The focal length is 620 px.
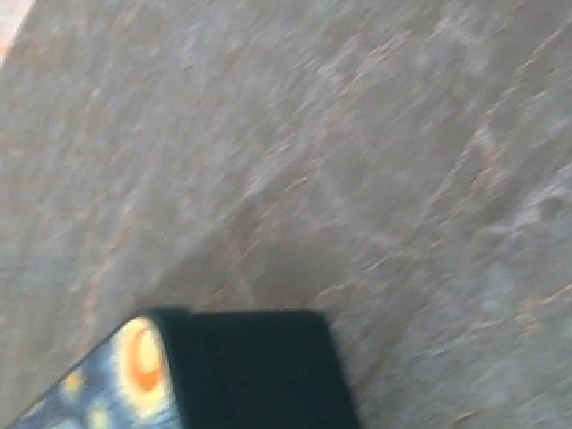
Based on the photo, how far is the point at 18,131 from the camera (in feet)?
1.744

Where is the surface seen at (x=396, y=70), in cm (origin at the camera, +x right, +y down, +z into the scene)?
(4.1, -5.3, 22.8)

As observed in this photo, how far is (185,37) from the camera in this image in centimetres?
34.4

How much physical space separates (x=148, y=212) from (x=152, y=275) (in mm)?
36

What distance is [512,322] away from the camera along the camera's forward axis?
7.21 inches

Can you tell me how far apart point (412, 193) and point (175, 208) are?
15.8 cm

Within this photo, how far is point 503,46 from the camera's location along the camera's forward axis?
0.195 m

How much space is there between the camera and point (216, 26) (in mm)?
322

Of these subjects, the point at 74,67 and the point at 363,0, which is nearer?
the point at 363,0

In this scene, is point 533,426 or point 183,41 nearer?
point 533,426

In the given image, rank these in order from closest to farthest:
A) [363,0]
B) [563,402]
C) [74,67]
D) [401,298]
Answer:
1. [563,402]
2. [401,298]
3. [363,0]
4. [74,67]

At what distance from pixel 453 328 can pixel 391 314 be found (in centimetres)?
2.7

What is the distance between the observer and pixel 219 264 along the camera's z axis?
30.2cm

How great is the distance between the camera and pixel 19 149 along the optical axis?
1.724ft

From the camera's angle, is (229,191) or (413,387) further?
(229,191)

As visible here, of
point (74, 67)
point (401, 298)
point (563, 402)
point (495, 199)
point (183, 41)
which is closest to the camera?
point (563, 402)

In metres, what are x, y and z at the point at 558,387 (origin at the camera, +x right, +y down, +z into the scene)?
(0.079, 0.050, 0.170)

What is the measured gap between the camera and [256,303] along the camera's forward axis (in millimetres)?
279

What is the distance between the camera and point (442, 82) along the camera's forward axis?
21.2cm

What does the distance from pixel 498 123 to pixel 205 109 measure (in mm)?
171

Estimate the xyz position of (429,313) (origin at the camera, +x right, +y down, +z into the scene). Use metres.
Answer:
(0.049, 0.034, 0.207)

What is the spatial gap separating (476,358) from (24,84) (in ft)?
1.502

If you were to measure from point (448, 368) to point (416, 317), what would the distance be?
0.021 metres
